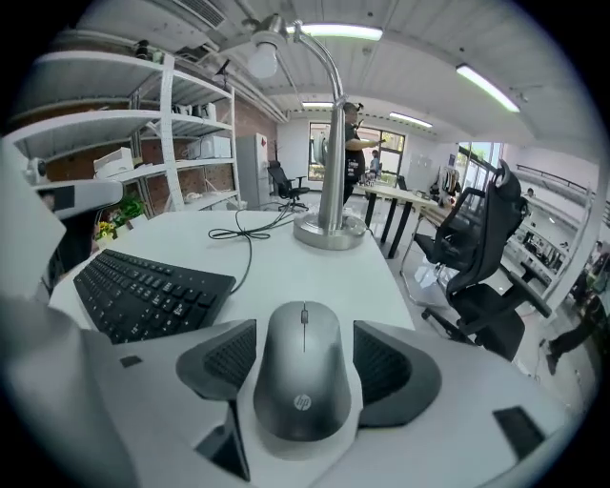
- Report the depth value at the spot at pixel (267, 204). Measure in inches.
- I'd say 120 inches.
- In terms of distance to the camera, which is greater: the spot at pixel (263, 298) or the spot at pixel (389, 352)?
- Looks like the spot at pixel (263, 298).
- Which one is farther, camera-wise: the spot at pixel (190, 144) or the spot at pixel (233, 219)?
- The spot at pixel (190, 144) is the more distant one.
- Depth estimate for the spot at pixel (333, 218), please. Measure in inches.
- It's roughly 11 inches from the lens.
- From the camera, how far is the spot at pixel (234, 304), in inches?
- Depth: 7 inches.
- Please estimate how far the spot at pixel (333, 218) lies from the spot at pixel (233, 219). Measure in inches.
- About 12 inches.
